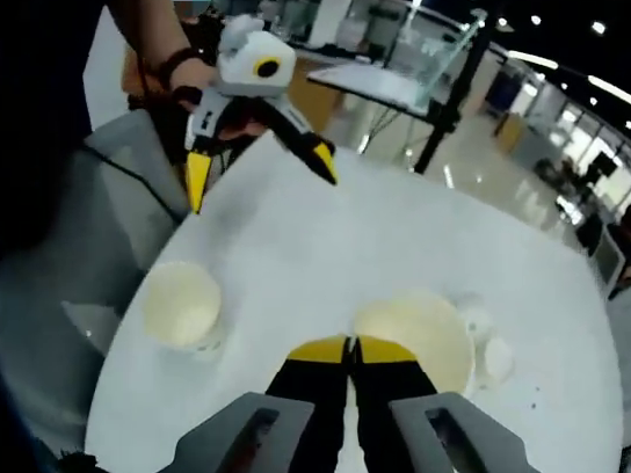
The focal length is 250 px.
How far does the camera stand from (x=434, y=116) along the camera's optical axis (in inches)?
20.50

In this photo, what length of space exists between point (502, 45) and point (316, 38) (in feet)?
14.103

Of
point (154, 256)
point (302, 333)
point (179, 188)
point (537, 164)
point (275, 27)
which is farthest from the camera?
point (275, 27)

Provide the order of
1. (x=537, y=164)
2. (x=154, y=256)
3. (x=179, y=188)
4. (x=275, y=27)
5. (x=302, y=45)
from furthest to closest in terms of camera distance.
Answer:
1. (x=275, y=27)
2. (x=537, y=164)
3. (x=302, y=45)
4. (x=179, y=188)
5. (x=154, y=256)

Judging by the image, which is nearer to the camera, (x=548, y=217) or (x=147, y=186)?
(x=147, y=186)

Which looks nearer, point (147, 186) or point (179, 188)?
point (147, 186)

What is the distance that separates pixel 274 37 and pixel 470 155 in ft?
12.309

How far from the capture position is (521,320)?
0.310m

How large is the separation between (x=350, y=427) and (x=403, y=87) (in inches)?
27.26

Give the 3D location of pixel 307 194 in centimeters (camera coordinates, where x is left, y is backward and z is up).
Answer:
(1.3, -41.4, 7.1)

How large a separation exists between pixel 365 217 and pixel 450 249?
6.54 inches

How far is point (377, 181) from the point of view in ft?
1.572

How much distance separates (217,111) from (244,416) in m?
0.250

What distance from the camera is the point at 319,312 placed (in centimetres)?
28.3

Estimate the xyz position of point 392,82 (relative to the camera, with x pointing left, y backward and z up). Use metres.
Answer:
(-0.191, -0.534, 0.406)

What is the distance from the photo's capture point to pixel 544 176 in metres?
3.089

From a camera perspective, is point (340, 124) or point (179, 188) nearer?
point (179, 188)

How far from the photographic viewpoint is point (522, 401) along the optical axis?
208mm

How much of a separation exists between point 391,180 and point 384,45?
5.907m

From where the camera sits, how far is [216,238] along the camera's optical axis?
0.322 meters

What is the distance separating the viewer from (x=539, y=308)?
33.3cm

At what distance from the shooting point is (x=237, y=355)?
0.760 feet

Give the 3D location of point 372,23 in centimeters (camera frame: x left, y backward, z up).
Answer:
(-112.3, -400.7, 494.3)
